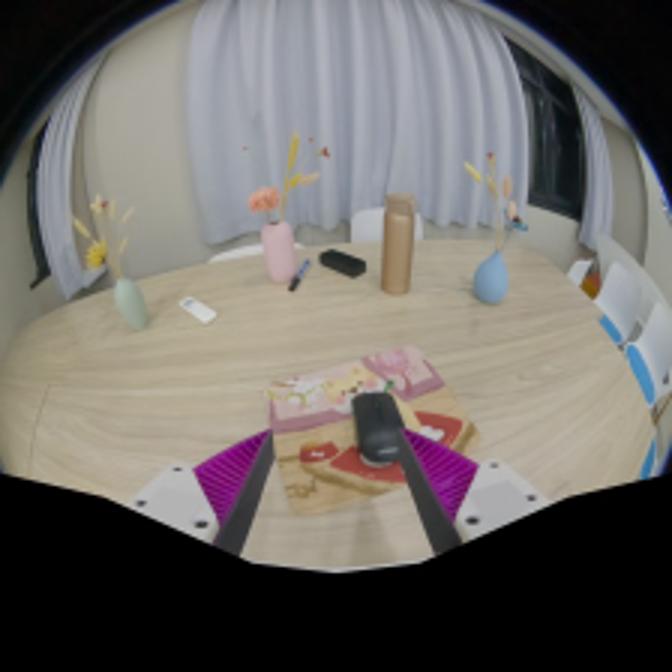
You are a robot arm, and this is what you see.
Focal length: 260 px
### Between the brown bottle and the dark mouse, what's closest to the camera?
The dark mouse.

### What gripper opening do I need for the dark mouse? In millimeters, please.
About 49 mm.

